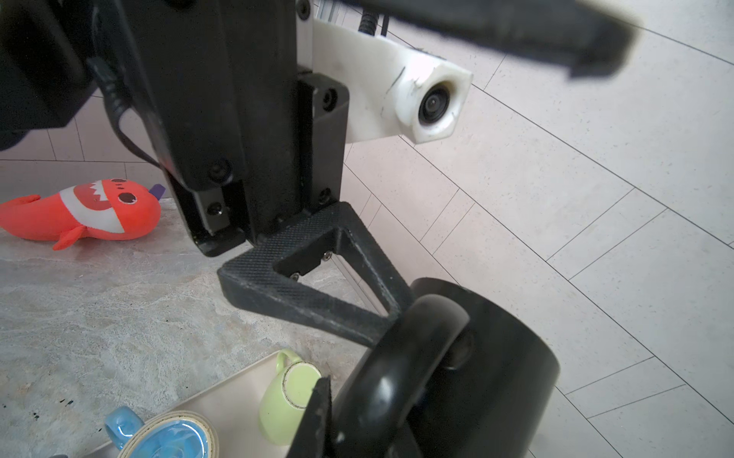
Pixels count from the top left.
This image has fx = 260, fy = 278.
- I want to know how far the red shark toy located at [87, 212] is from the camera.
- The red shark toy located at [87, 212] sits about 41.5cm away.
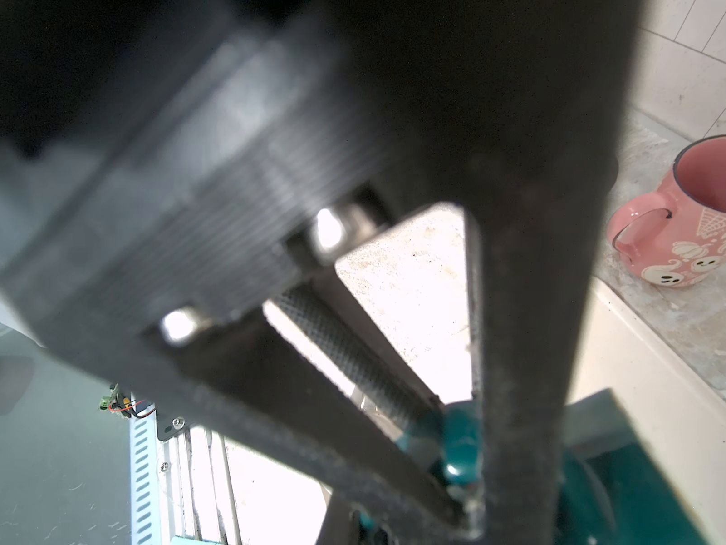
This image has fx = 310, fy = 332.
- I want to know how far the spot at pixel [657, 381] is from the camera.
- The spot at pixel [657, 381] sits about 28.8cm away.
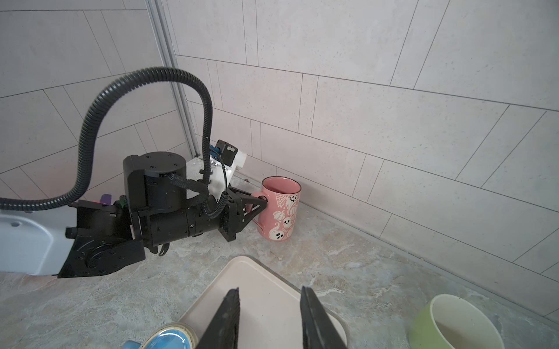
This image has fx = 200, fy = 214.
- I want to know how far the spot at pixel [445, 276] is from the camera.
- The spot at pixel [445, 276] sits about 44.3cm away.
